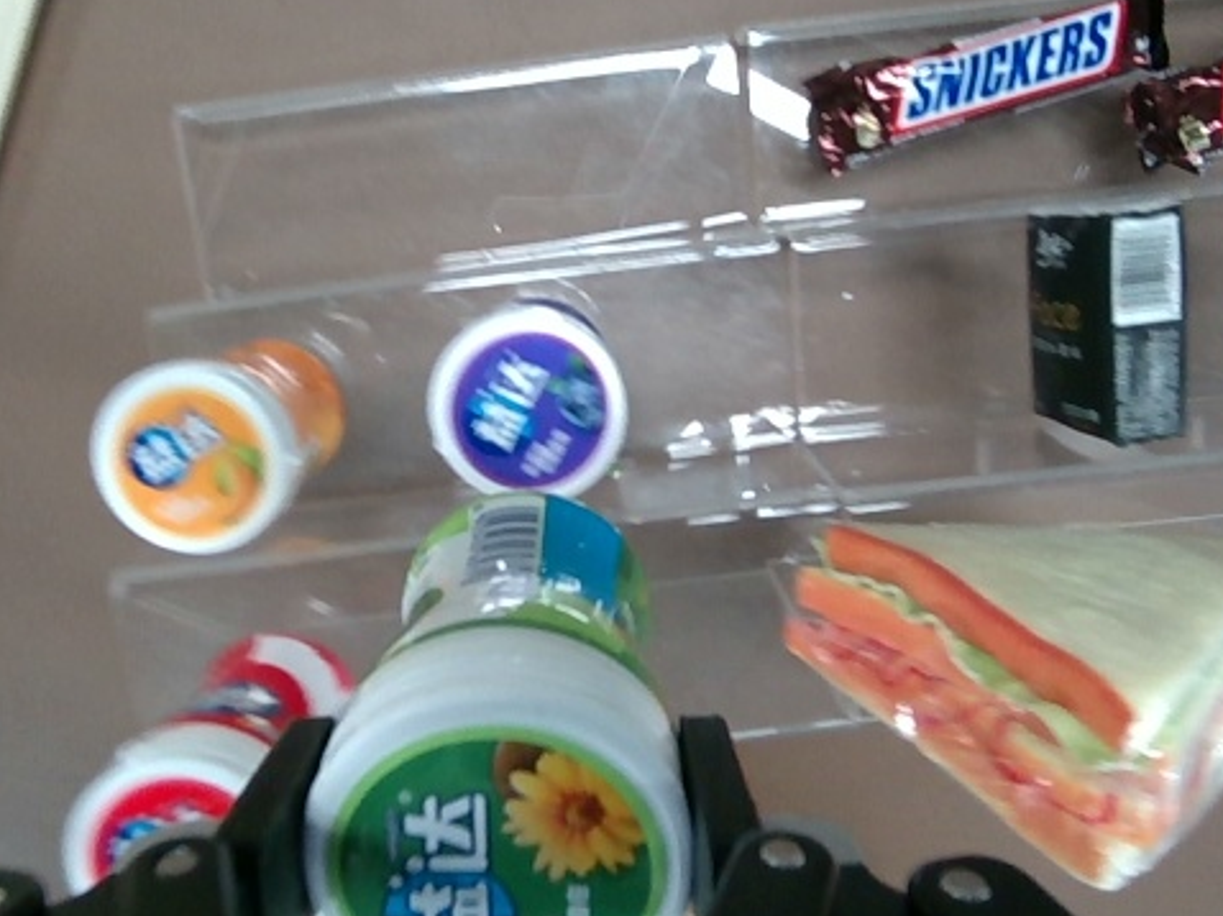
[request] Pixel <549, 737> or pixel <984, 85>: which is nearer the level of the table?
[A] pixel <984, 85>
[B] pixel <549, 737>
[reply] A
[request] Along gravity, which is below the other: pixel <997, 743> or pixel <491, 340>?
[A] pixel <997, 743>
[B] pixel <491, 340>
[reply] B
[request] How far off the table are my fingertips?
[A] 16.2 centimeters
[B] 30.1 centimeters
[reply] B
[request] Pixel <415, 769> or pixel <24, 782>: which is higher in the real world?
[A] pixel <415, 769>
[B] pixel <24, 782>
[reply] A
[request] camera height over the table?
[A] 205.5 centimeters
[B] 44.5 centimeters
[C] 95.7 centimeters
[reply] B
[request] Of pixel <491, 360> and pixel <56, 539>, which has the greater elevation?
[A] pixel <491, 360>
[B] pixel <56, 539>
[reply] A
